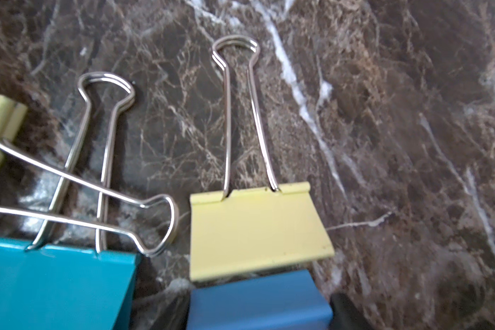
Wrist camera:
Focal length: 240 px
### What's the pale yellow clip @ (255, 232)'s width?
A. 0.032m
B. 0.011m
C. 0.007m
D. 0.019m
A. 0.032m

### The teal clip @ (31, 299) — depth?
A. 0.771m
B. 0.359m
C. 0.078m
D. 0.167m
C. 0.078m

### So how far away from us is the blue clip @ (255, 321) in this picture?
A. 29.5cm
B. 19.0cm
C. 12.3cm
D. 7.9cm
D. 7.9cm

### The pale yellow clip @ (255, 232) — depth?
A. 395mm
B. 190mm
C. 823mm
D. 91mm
D. 91mm

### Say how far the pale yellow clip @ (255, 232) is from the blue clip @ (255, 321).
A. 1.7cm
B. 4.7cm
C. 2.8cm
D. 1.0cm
C. 2.8cm

